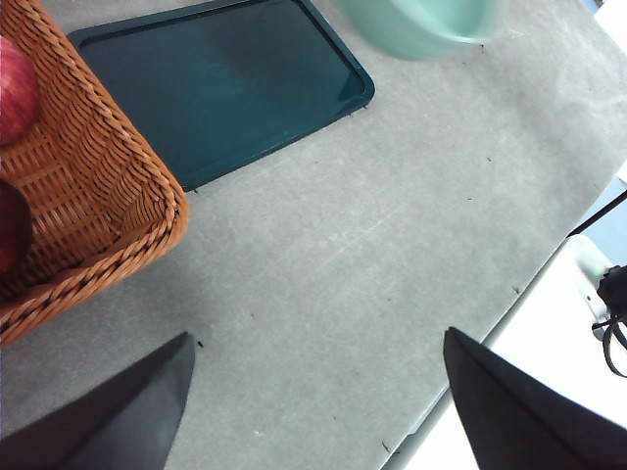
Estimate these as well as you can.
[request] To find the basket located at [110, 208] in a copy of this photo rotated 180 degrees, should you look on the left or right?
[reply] Right.
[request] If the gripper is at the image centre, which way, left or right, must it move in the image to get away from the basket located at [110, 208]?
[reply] Right.
